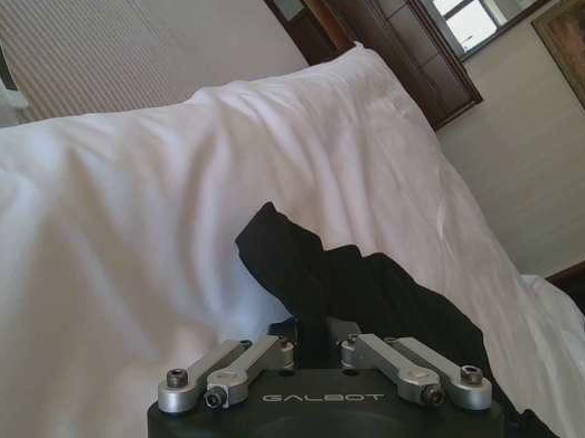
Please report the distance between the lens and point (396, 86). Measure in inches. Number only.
51.5
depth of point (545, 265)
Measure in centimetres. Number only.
344.2
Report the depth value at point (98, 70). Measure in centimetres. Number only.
51.9
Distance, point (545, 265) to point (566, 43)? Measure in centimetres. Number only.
161.5
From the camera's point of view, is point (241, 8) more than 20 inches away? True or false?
true
